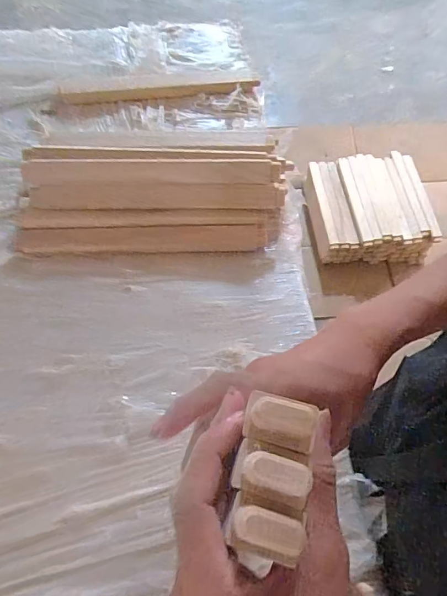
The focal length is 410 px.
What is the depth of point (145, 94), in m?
0.647
